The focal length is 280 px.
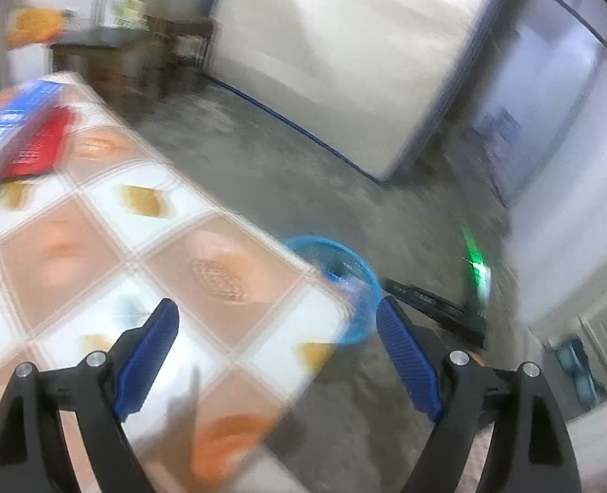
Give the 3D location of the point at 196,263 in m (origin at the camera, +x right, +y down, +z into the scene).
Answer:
(-0.076, 0.013, 0.191)

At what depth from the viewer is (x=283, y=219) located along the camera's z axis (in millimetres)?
964

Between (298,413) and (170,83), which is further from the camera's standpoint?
(170,83)

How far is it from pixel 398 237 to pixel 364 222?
0.532 feet

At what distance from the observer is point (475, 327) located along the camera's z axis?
0.919 feet

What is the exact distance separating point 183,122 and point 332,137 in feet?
2.441

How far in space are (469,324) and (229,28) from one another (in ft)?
6.115

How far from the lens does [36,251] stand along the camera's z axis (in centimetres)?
13.9

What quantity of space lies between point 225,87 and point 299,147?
2.367ft

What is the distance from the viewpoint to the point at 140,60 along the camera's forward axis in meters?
1.050

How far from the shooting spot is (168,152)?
0.973 meters

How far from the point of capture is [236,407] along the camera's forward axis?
0.467 ft

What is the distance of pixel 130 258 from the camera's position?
172 mm

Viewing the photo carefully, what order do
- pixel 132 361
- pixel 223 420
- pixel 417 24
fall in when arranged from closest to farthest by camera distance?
pixel 132 361 < pixel 223 420 < pixel 417 24

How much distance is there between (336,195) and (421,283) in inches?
19.74

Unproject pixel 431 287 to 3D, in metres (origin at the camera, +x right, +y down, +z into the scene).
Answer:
(0.505, 0.165, 1.025)

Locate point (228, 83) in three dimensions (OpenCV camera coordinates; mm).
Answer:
(-452, -1006, 1500)

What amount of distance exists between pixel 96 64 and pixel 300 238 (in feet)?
4.404

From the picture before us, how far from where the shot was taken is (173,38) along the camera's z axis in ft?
3.147

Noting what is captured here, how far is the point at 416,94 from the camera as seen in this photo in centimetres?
106.8

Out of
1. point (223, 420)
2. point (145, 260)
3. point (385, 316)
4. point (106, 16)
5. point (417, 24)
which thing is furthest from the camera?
point (106, 16)

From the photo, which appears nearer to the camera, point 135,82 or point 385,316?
point 385,316

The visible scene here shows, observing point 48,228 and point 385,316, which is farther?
point 48,228
